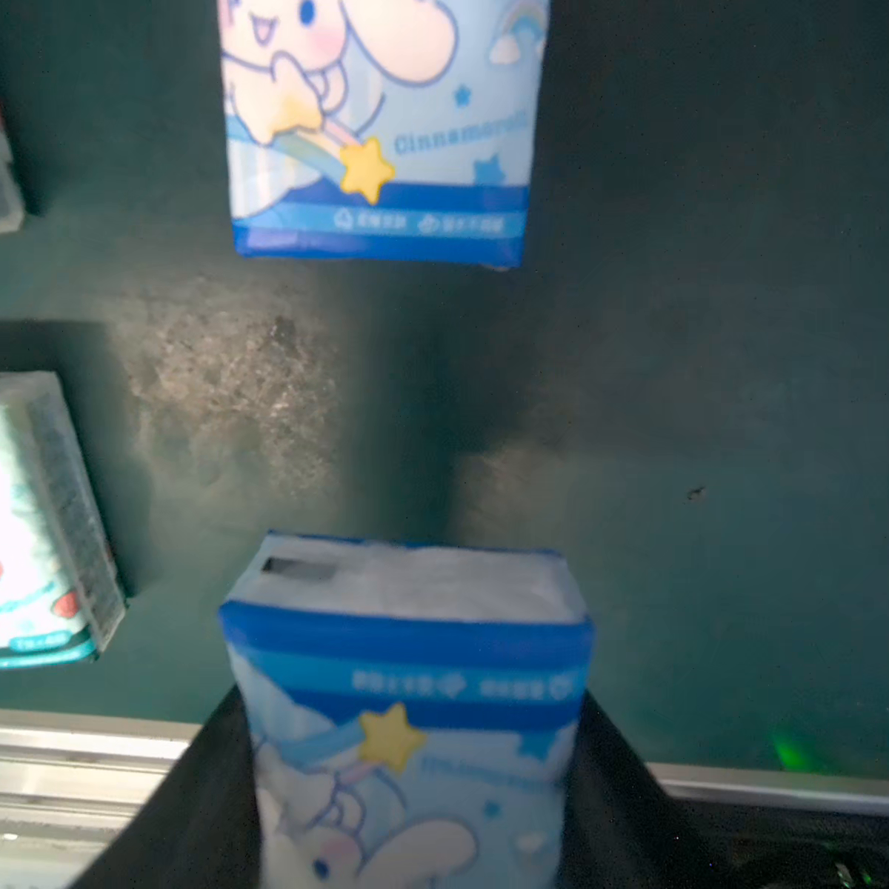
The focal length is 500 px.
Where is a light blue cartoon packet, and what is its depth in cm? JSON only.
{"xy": [381, 97], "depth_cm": 8.0}
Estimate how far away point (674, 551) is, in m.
0.147
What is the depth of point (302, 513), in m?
0.143
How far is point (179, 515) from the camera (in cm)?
14.3
